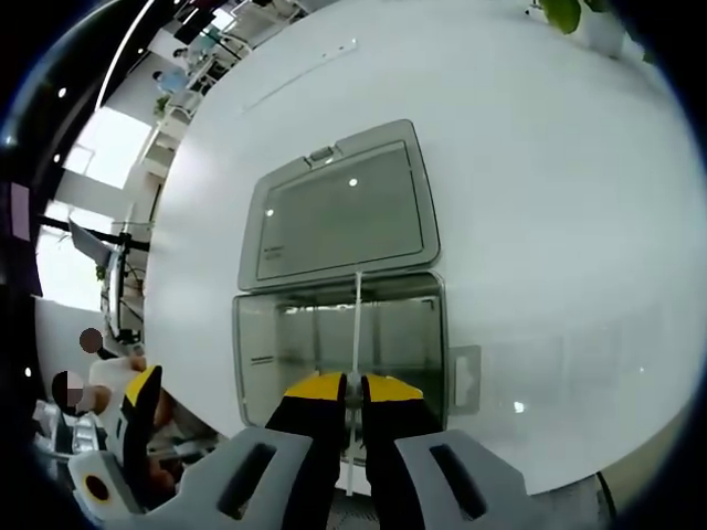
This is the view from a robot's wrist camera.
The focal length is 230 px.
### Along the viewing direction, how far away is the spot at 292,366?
about 19.4 centimeters

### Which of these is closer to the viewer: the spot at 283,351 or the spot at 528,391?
the spot at 528,391

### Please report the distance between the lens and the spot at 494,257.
about 13.6 centimeters

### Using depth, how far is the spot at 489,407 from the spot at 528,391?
about 2.9 centimeters

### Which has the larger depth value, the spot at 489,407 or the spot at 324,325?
the spot at 324,325

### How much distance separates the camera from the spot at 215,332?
about 26.1 centimeters

